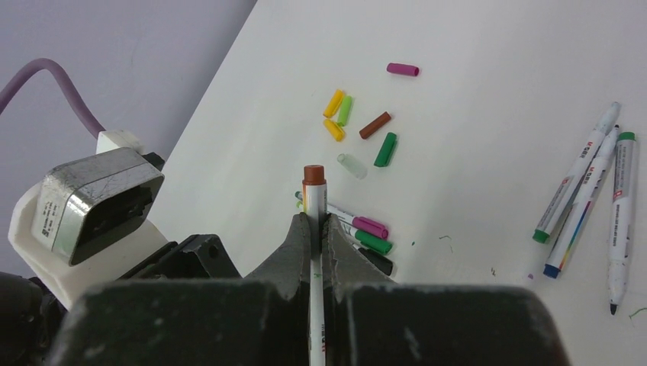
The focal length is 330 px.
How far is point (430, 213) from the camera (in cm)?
31.9
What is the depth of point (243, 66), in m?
0.66
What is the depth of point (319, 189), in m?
0.14
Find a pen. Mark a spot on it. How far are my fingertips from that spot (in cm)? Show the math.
Where the fingertips would meet: at (318, 221), depth ≈ 15.0 cm
Pen: at (626, 177), depth ≈ 23.8 cm
Forward = object depth − fingertip depth = 23.8 − 15.0 = 8.8 cm
Right of the fingertips ≈ 22.3 cm
Down from the fingertips ≈ -2.2 cm
Total distance = √(forward² + right² + down²) = √(8.8² + 22.3² + (-2.2)²) = 24.1 cm
